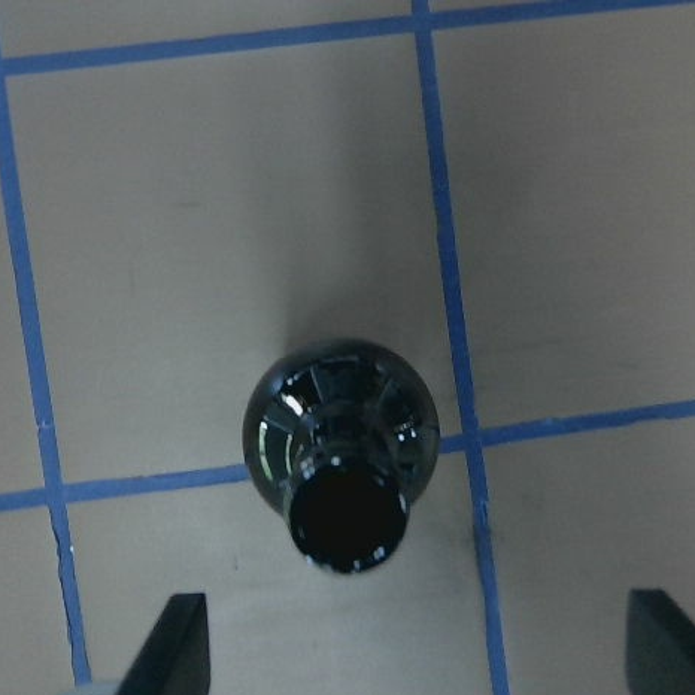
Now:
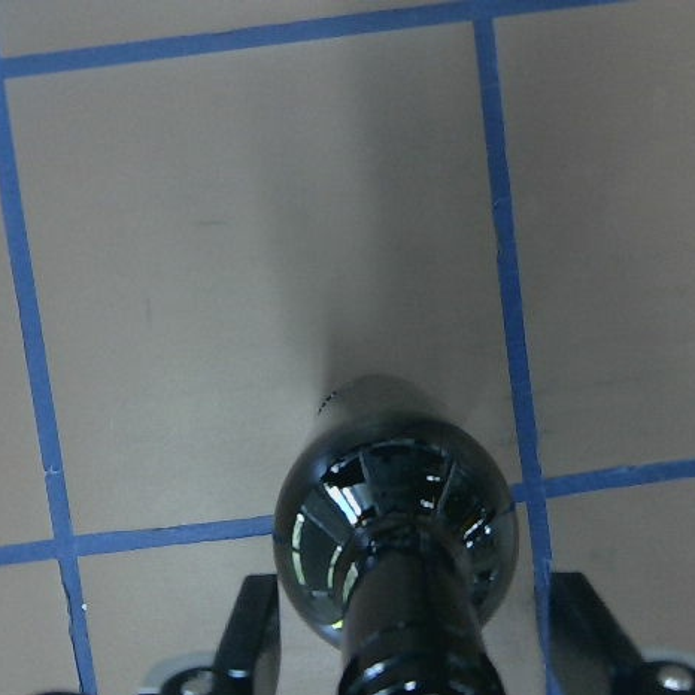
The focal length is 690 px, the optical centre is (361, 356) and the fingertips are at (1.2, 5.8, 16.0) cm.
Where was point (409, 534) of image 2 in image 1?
[349, 417]
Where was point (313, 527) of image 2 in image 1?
[273, 428]
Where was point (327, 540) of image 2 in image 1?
[282, 434]
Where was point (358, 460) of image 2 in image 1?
[309, 372]
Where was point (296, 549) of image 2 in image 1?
[262, 453]
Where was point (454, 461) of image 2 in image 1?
[391, 377]
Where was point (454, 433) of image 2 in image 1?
[393, 358]
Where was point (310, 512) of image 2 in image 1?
[270, 418]
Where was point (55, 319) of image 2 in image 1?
[49, 291]
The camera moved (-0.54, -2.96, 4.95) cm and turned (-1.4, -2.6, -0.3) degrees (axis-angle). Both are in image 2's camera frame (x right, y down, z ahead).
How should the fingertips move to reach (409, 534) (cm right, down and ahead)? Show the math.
Match in image 1: (349, 417)
Lens distortion: small
With the camera's turn undone = (349, 417) rotated by (1.4, 2.6, 0.3) degrees = (380, 400)
Disparity in y = 400 - 534 = -134 px
Pixels from centre = 400 - 356 = 44 px
Depth = (focal length × move down - pixels from centre × move ahead) / disparity = (690 × (-2.96) - 44 × 4.95) / (-134) = (-2042.4 - 217.8) / (-134) = -2260.2 / (-134) = 16.9 cm
Right of the camera = (x - centre x) × depth / focal length = (409 - 361) × 16.9 / 690 = 1.2 cm
Down from the camera = (y - centre y) × depth / focal length = (534 - 356) × 16.9 / 690 = 4.4 cm
From the fingertips = (right, down, depth) - fingertips = (1.2, 4.4, 16.9) - (1.2, 5.8, 16.0) = (0.0, -1.4, 0.9) cm
If I closed now, would that point be between the fingertips? maybe
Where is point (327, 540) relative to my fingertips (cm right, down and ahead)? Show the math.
Match in image 1: (282, 434)
Lens distortion: small
With the camera's turn undone = (282, 434) rotated by (1.4, 2.6, 0.3) degrees = (313, 416)
Disparity in y = 416 - 540 = -124 px
Pixels from centre = 416 - 356 = 60 px
Depth = (focal length × move down - pixels from centre × move ahead) / disparity = (690 × (-2.96) - 60 × 4.95) / (-124) = (-2042.4 - 297) / (-124) = -2339.4 / (-124) = 18.9 cm
Right of the camera = (x - centre x) × depth / focal length = (327 - 361) × 18.9 / 690 = -0.9 cm
Down from the camera = (y - centre y) × depth / focal length = (540 - 356) × 18.9 / 690 = 5.0 cm
From the fingertips = (right, down, depth) - fingertips = (-0.9, 5.0, 18.9) - (1.2, 5.8, 16.0) = (-2.1, -0.8, 2.9) cm
If I closed now, would that point be between the fingertips? no
